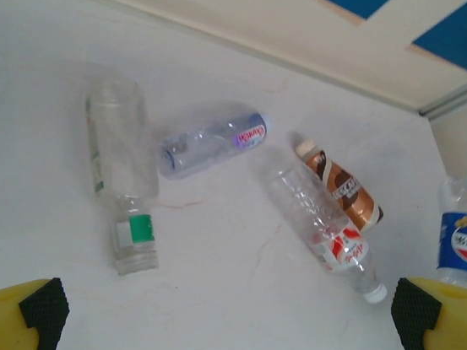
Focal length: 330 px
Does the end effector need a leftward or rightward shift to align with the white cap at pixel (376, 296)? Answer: Right
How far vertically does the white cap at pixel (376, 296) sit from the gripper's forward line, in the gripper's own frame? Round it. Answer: 0.28 metres down
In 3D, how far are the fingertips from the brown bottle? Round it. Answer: Approx. 0.44 metres
